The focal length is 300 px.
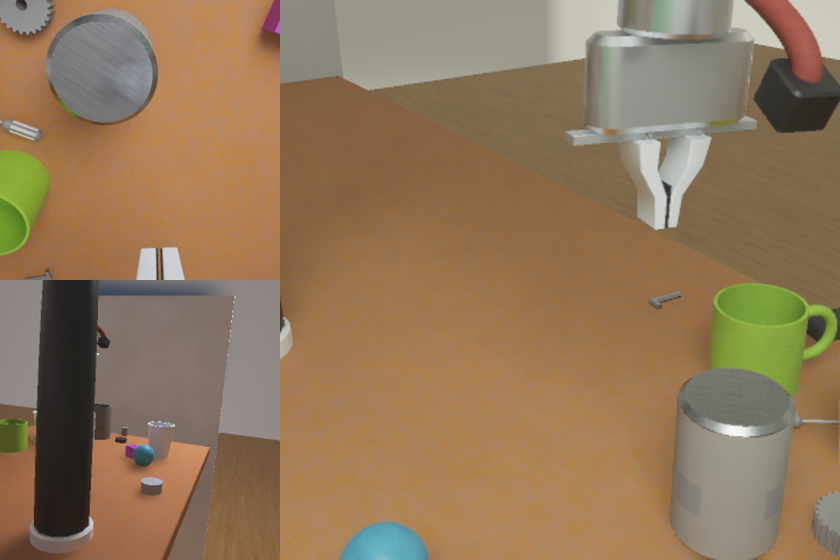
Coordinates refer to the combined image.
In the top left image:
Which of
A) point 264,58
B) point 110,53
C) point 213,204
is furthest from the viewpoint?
point 213,204

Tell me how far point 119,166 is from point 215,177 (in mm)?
119

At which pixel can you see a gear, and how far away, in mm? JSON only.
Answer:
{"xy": [24, 17], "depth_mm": 263}

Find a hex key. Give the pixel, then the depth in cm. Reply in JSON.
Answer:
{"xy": [41, 277], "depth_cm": 42.5}

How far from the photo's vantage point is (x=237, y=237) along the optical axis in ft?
1.330

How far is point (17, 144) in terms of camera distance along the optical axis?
1.109 feet

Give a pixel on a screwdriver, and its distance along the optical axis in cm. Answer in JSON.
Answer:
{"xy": [15, 126], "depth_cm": 31.5}

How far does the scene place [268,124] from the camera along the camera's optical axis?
33.1cm

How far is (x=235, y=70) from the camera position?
303mm

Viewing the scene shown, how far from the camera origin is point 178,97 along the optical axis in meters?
0.316

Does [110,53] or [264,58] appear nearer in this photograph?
[110,53]

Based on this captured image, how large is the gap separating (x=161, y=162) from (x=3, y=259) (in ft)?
0.856

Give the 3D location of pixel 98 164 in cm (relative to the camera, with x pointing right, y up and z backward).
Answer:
(-4.9, -2.9, -35.1)

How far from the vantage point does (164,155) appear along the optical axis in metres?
0.346

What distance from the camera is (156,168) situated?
1.162 feet

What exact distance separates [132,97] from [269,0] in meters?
0.181

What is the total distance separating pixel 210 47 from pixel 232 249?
284 millimetres

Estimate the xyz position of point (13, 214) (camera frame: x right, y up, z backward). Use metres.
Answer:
(-0.150, -0.088, -0.359)

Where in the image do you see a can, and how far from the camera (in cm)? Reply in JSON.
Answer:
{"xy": [103, 67], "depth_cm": 19.2}

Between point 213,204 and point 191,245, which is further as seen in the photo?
point 191,245

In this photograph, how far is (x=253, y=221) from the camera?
1.291 feet
